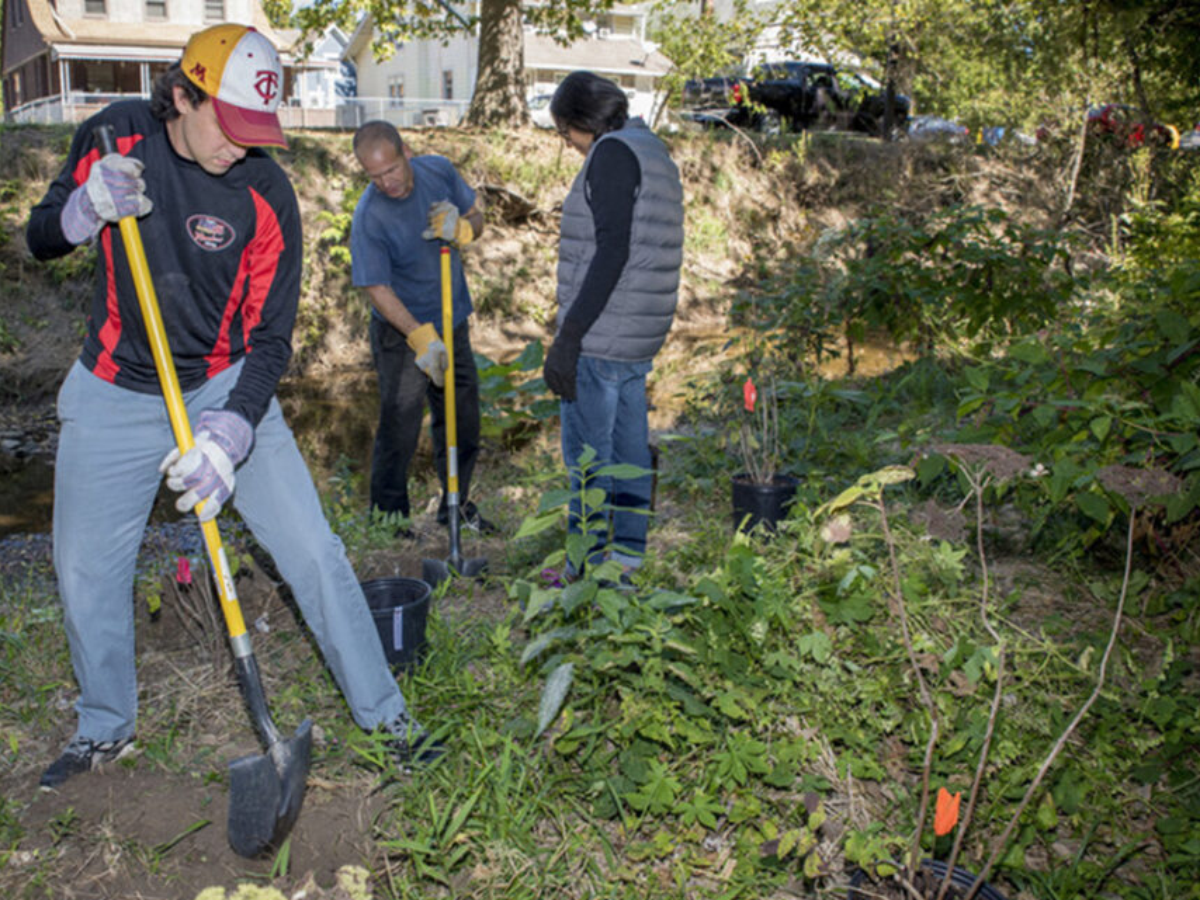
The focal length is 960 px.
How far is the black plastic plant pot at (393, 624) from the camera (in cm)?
323.0
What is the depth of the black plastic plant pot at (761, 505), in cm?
413.7
